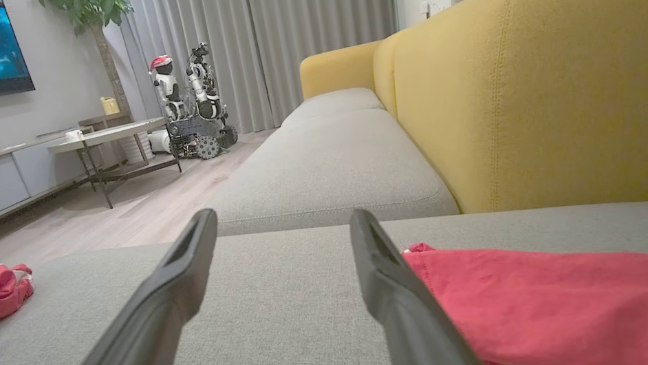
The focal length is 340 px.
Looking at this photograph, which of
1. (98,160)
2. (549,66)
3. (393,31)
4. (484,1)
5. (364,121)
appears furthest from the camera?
(393,31)

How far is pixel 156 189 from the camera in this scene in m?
2.257

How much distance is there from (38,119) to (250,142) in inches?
70.35

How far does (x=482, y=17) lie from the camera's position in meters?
0.578

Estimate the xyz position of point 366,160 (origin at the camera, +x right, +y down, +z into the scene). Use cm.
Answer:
(10.0, -5.3, 84.3)

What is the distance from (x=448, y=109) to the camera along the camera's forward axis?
72.4 cm

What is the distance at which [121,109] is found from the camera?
308.5 centimetres

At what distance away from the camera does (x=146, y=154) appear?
3.244m

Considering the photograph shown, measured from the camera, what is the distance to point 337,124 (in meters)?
1.325

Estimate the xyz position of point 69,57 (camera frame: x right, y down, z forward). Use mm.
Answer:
(-2271, -1130, 2782)

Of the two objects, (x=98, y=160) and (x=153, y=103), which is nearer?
(x=98, y=160)

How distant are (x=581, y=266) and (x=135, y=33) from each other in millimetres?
4443

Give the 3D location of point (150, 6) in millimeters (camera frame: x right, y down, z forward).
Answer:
(-1886, -1935, 3537)

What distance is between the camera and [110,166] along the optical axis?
2992 millimetres

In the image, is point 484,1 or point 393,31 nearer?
point 484,1

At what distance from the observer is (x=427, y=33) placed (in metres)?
0.944

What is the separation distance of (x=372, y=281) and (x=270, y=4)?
12.804 ft

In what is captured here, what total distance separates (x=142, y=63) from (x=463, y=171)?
13.384 feet

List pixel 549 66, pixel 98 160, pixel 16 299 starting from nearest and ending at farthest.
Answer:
pixel 16 299
pixel 549 66
pixel 98 160

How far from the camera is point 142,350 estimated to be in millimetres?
62

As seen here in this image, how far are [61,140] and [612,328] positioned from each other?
2804 millimetres

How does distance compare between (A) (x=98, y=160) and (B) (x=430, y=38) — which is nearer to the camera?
(B) (x=430, y=38)

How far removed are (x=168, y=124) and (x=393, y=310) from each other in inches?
132.63
